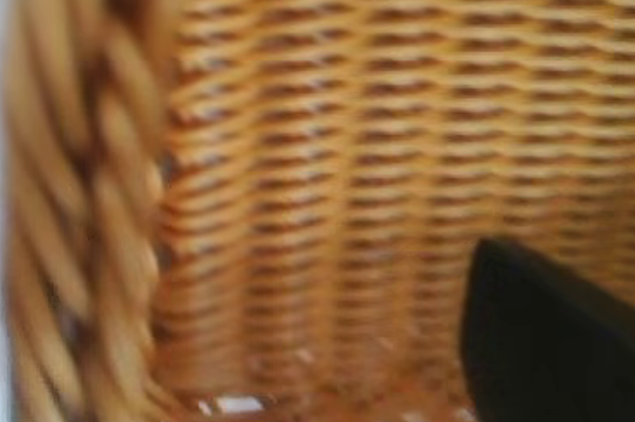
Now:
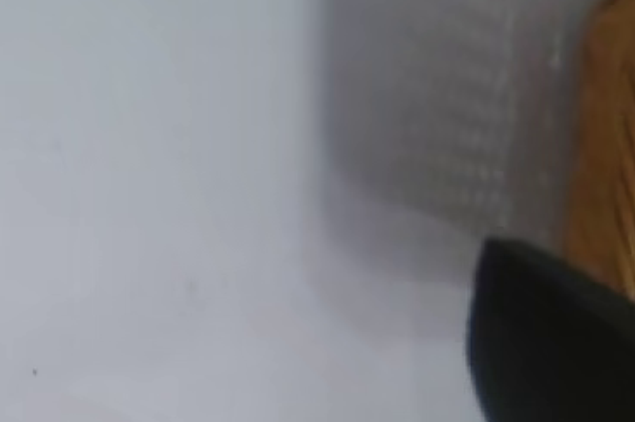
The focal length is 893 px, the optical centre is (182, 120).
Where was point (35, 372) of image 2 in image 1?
out of view
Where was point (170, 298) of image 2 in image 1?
out of view
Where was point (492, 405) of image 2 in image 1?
on the gripper
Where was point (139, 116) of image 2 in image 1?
out of view
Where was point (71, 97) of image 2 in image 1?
out of view
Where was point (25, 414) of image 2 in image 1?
out of view
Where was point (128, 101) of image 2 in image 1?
out of view
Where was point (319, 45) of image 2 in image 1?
out of view
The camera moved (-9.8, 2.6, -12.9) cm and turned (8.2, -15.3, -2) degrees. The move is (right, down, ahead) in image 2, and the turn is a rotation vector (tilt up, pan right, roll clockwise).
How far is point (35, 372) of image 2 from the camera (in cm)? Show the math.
Match in image 1: out of view, so can't triangulate
Estimated depth ≈ 32.2 cm
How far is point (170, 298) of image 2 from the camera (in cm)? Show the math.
Match in image 1: out of view, so can't triangulate
Estimated depth ≈ 31.9 cm
